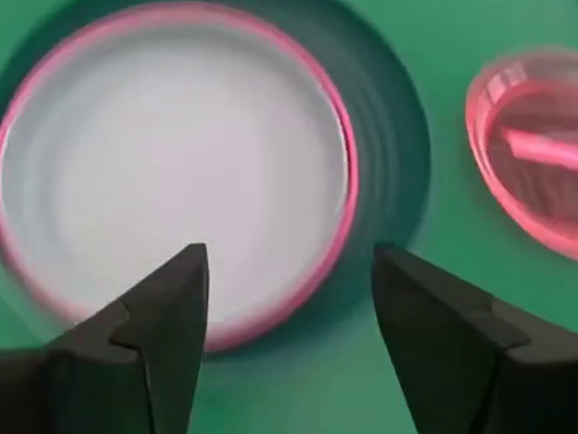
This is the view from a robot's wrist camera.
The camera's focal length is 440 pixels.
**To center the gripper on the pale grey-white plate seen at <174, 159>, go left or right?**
left

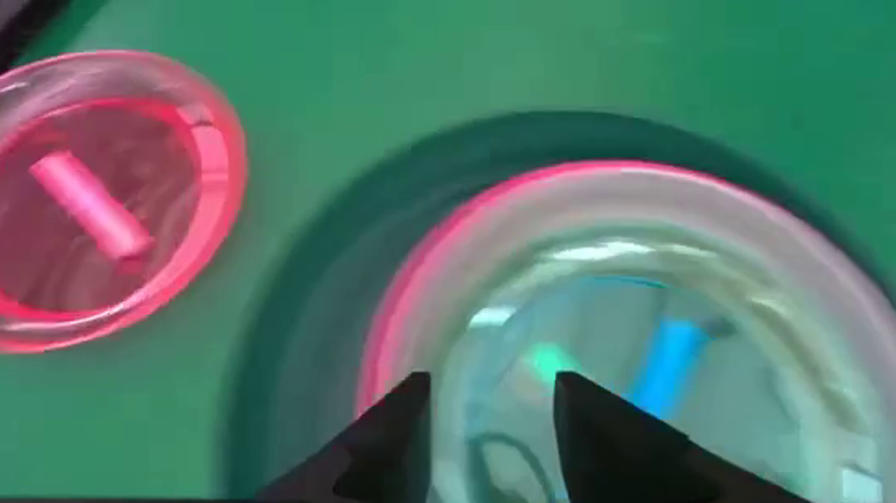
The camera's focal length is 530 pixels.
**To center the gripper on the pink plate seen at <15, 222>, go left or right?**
left

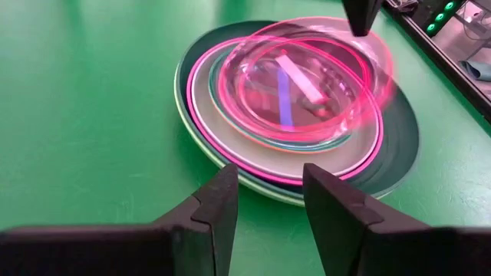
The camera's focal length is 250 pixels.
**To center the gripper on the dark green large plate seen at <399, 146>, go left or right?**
right

